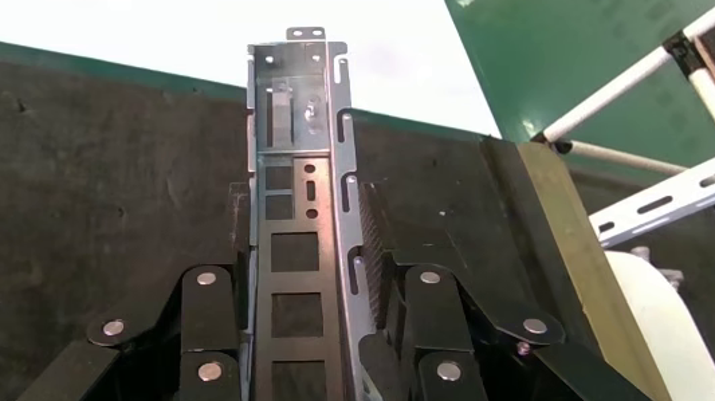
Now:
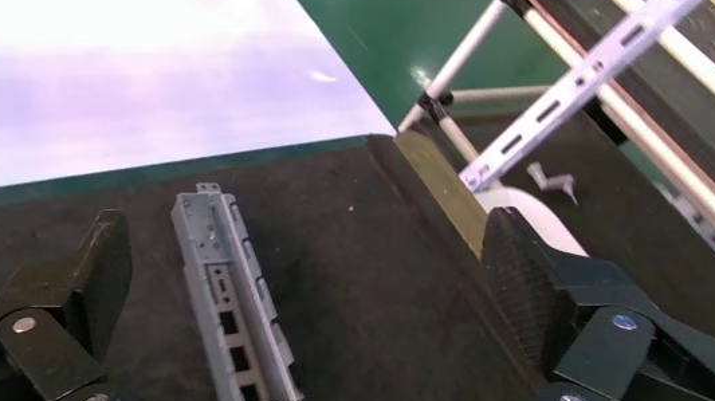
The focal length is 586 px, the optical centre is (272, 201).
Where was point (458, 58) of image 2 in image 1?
[591, 105]
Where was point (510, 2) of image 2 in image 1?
[677, 54]
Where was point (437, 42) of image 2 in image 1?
[566, 90]
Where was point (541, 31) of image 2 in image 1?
[706, 97]
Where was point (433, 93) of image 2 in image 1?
[550, 135]
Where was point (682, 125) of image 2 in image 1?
out of view
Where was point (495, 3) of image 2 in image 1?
[656, 53]
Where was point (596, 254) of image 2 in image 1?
hidden
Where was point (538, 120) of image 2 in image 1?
[703, 183]
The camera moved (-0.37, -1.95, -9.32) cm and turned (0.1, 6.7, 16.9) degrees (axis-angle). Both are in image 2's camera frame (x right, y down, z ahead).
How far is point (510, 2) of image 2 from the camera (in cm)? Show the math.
In image 1: (677, 54)
Lens distortion: small
With the camera's turn undone = (677, 54) rotated by (-0.1, -6.7, -16.9) degrees = (529, -30)
Shift in y = -30 − 2 = -32 px
Pixels from centre = -30 − 201 = -231 px
Depth = (focal length × move down − pixels from centre × move ahead) / shift = (586 × (-1.95) − (-231) × (-9.32)) / (-32) = (-1142.7 − 2152.92) / (-32) = -3295.62 / (-32) = 103.0 cm
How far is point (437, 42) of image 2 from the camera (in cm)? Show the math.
In image 1: (566, 90)
Lens distortion: small
With the camera's turn undone = (566, 90) rotated by (-0.1, -6.7, -16.9) degrees = (444, 29)
Shift in y = 29 − 42 = -13 px
Pixels from centre = 29 − 201 = -172 px
Depth = (focal length × move down − pixels from centre × move ahead) / shift = (586 × (-1.95) − (-172) × (-9.32)) / (-13) = (-1142.7 − 1603.04) / (-13) = -2745.74 / (-13) = 211.2 cm
